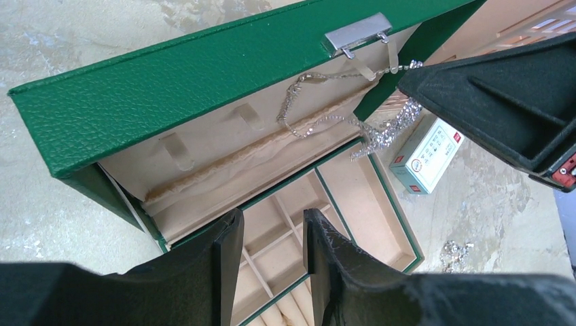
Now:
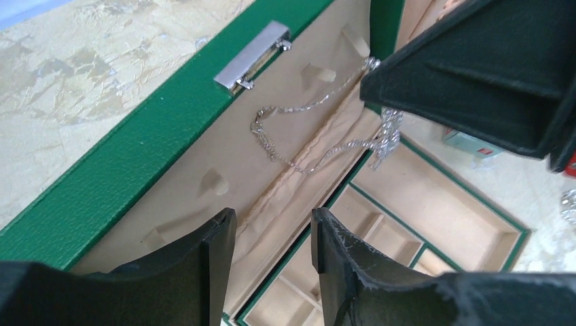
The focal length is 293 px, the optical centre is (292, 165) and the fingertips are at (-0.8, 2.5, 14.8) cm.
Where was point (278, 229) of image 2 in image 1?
[243, 180]
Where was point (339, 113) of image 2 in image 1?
[340, 106]
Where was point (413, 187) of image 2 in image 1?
[358, 192]
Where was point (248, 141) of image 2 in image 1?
[281, 94]
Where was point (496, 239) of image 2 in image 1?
[397, 256]
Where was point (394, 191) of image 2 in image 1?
[342, 190]
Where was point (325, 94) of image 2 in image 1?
[345, 85]
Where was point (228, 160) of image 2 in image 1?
[257, 102]
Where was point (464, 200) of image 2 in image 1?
[389, 218]
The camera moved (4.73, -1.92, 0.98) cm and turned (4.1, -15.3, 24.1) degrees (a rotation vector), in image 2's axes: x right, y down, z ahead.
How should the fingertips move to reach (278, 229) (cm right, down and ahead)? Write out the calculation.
Same point in image 1: (243, 180)
Lens distortion: small
Corrected for the turn = (243, 180) rotated by (-4.1, 15.3, -24.1) degrees = (334, 203)
Shift in x = 334 - 278 = 56 px
Pixels from centre = 334 - 292 = 42 px
Depth = (focal length * move right - pixels from centre * move ahead) / shift = (293 * 4.73 - 42 * 0.98) / 56 = (1385.89 - 41.16) / 56 = 1344.73 / 56 = 24.0 cm
Right of the camera = (x - centre x) * depth / focal length = (278 - 292) * 24.0 / 293 = -1.1 cm
Down from the camera = (y - centre y) * depth / focal length = (229 - 165) * 24.0 / 293 = 5.2 cm
Offset = (right, down, depth) - fingertips = (-1.1, 5.2, 24.0) - (-0.8, 2.5, 14.8) = (-0.3, 2.7, 9.2) cm
Between the fingers? no
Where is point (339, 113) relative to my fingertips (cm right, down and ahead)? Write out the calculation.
Same point in image 1: (340, 106)
Lens distortion: small
Corrected for the turn = (340, 106) rotated by (-4.1, 15.3, -24.1) degrees = (396, 92)
Shift in x = 396 - 339 = 57 px
Pixels from centre = 396 - 292 = 104 px
Depth = (focal length * move right - pixels from centre * move ahead) / shift = (293 * 4.73 - 104 * 0.98) / 57 = (1385.89 - 101.92) / 57 = 1283.97 / 57 = 22.5 cm
Right of the camera = (x - centre x) * depth / focal length = (339 - 292) * 22.5 / 293 = 3.6 cm
Down from the camera = (y - centre y) * depth / focal length = (113 - 165) * 22.5 / 293 = -4.0 cm
Offset = (right, down, depth) - fingertips = (3.6, -4.0, 22.5) - (-0.8, 2.5, 14.8) = (4.4, -6.5, 7.7) cm
Between the fingers? no
